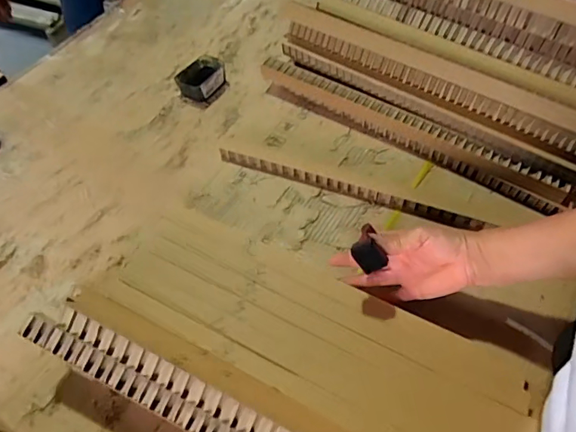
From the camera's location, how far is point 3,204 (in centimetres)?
70.2

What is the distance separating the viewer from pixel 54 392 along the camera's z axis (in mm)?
556

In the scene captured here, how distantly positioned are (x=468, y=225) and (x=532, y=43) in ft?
0.853

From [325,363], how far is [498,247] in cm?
22.8

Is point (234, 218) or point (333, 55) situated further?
point (333, 55)

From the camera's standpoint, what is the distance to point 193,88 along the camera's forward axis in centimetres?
76.8

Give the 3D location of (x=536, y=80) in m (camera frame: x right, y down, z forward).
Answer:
(0.334, -0.182, 0.627)

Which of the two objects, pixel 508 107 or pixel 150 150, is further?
pixel 150 150

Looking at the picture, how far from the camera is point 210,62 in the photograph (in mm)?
812

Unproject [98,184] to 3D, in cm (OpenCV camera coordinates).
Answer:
(-28.6, -4.8, 71.6)

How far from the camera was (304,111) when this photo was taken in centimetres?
77.2

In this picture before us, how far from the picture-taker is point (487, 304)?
23.01 inches

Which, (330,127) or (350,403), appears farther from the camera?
(330,127)

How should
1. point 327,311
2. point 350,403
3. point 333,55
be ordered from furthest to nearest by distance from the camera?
point 333,55 → point 327,311 → point 350,403

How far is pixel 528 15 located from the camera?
24.11 inches

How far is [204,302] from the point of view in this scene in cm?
57.8

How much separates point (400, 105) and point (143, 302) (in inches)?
18.13

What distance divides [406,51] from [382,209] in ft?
0.754

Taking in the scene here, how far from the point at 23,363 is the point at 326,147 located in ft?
1.640

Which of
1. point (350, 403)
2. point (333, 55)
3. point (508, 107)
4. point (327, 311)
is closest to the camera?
point (350, 403)

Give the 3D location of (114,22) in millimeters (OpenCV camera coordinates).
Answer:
(-338, -377, 924)

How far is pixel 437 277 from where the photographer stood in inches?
20.75

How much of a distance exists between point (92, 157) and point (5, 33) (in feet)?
4.675
